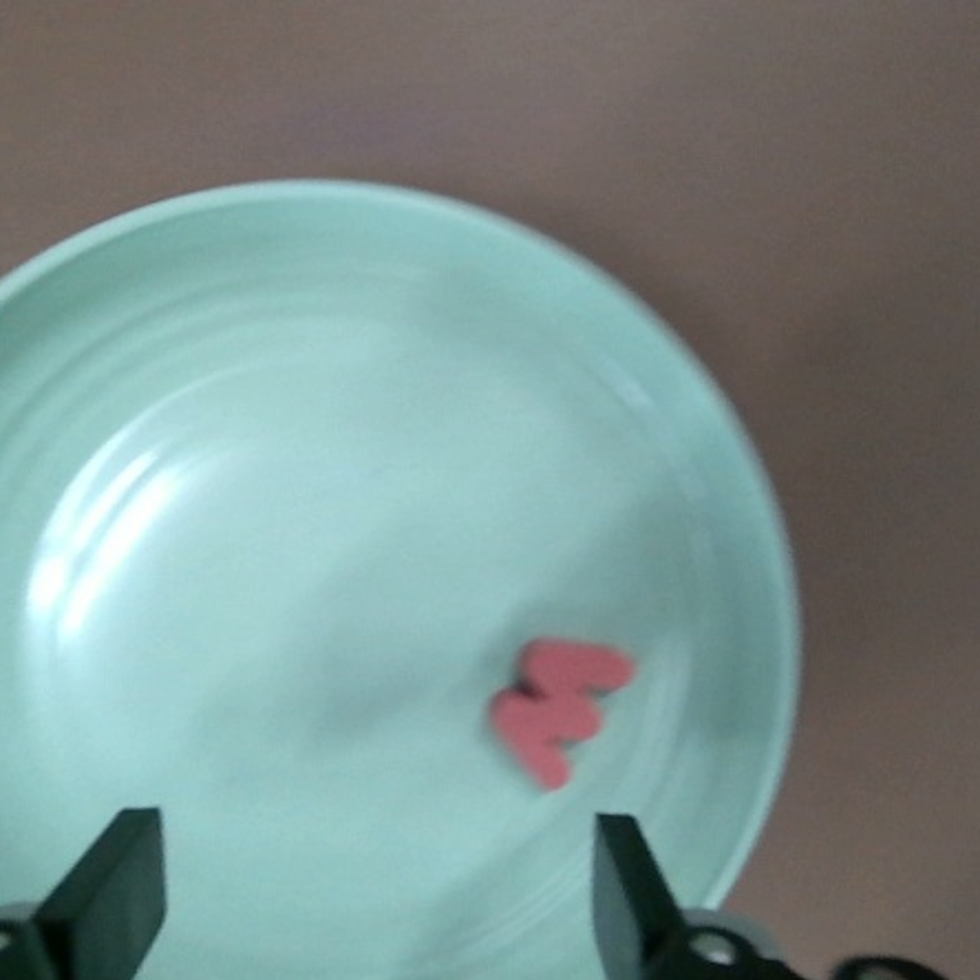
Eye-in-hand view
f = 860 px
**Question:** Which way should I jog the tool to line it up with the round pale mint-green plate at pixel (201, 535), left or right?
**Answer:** With the gripper as reference, the round pale mint-green plate at pixel (201, 535) sits to the left.

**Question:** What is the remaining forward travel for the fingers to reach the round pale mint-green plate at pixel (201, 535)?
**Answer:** The approach-axis offset between the TCP and the round pale mint-green plate at pixel (201, 535) is 0.028 meters.

